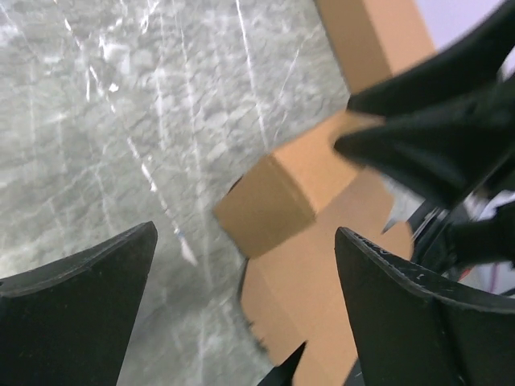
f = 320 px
The cardboard box at pixel 380,38 lies to the gripper's right.
Counting only the direction the gripper points, the cardboard box at pixel 380,38 is ahead of the jaw tips by 12.8 inches.
